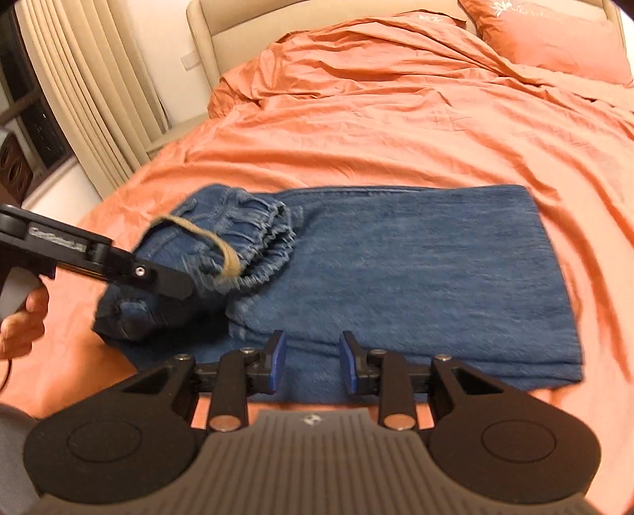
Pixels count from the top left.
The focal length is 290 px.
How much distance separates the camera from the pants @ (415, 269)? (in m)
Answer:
0.248 m
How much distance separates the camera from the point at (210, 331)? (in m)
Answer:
0.238 m
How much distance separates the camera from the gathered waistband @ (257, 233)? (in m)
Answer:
0.274 m
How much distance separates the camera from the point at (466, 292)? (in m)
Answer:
0.215 m
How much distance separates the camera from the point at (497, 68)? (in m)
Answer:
0.532 m
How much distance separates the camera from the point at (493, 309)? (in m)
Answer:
0.195 m
